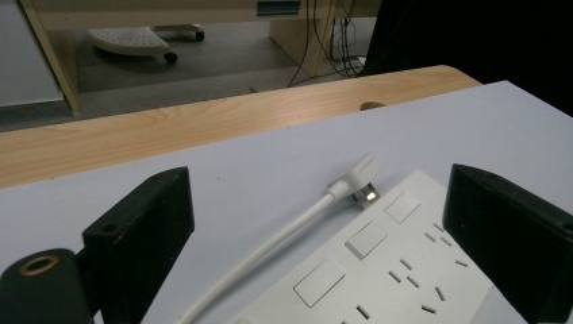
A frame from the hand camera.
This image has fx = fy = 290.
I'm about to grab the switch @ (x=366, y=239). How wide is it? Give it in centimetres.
In reality, the switch @ (x=366, y=239) is 1.3cm wide.
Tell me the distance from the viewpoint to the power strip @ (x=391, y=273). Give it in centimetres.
The estimated depth of the power strip @ (x=391, y=273) from the camera is 17.4cm.
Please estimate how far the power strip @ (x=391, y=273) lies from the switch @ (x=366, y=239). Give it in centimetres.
The power strip @ (x=391, y=273) and the switch @ (x=366, y=239) are 2.4cm apart.
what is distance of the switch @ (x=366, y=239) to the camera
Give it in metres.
Measured from the camera, the switch @ (x=366, y=239) is 0.187m away.
